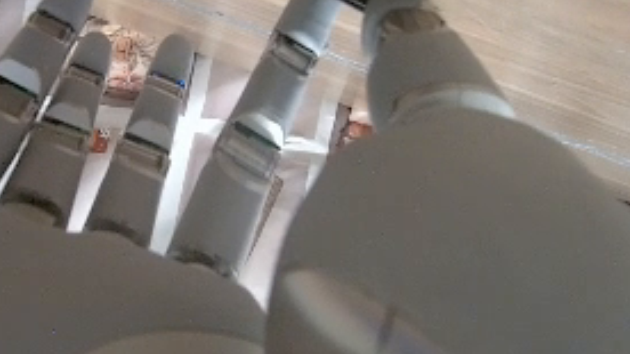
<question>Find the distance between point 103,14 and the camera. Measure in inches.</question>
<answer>17.3 in.</answer>
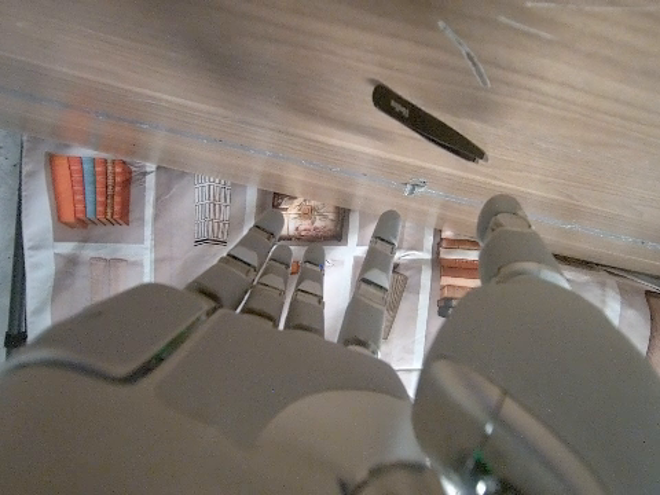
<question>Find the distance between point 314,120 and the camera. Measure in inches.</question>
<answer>7.7 in.</answer>
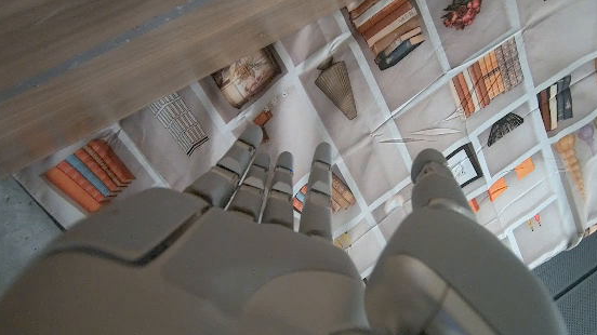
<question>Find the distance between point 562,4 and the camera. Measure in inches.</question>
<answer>20.6 in.</answer>
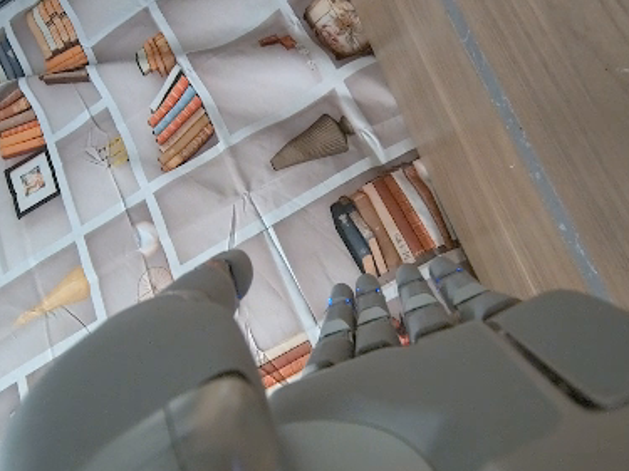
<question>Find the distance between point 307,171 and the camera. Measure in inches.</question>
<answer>22.8 in.</answer>
